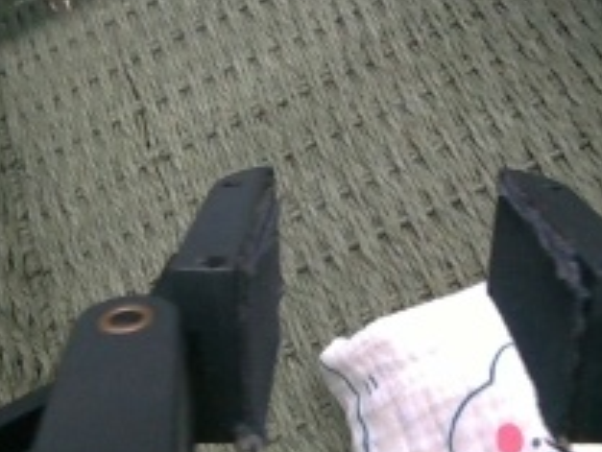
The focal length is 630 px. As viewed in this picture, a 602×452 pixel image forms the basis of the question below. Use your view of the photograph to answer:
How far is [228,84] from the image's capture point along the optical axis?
0.268 m

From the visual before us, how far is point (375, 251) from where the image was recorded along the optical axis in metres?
0.224

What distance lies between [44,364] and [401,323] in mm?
128

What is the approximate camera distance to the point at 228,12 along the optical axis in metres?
0.285

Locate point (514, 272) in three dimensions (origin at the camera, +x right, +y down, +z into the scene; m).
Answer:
(0.033, 0.007, 0.095)

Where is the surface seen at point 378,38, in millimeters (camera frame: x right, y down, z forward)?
(33, -79, 263)

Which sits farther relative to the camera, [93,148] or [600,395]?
[93,148]

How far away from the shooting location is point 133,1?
0.300 meters

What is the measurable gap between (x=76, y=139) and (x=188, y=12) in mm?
77

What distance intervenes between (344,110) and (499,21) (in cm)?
7.5

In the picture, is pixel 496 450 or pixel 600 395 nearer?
pixel 600 395

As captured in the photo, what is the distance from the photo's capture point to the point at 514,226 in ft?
0.309

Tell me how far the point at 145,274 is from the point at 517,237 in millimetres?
173

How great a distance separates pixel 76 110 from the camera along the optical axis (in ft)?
0.917

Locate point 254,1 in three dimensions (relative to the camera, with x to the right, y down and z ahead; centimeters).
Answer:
(-2.0, -10.1, 28.5)

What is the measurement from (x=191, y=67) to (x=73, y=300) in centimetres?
11.0

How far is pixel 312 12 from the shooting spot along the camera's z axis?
27.6 centimetres

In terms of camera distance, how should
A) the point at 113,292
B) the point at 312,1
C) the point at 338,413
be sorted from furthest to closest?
the point at 312,1 → the point at 113,292 → the point at 338,413

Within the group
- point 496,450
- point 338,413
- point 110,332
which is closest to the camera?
point 110,332

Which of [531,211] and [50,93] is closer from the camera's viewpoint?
[531,211]

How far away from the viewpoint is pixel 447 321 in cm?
17.7

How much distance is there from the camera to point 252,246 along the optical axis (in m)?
0.086
